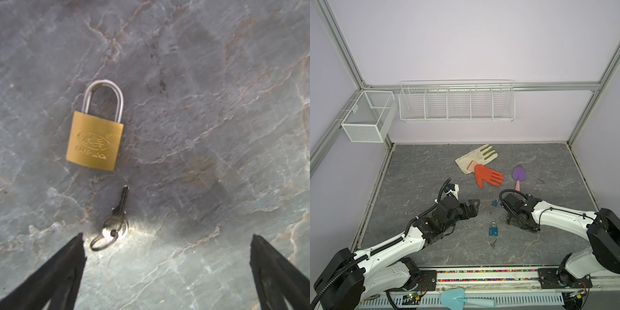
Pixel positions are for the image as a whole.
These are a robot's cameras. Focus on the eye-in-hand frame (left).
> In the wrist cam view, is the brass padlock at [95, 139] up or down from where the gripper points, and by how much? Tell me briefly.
Approximately 4.8 centimetres up.
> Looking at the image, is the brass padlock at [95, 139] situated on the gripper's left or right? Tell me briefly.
Left, I think.
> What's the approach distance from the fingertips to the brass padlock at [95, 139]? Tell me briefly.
Looks like 2.0 centimetres.
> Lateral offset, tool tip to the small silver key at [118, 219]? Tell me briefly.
Approximately 2.9 centimetres to the left.
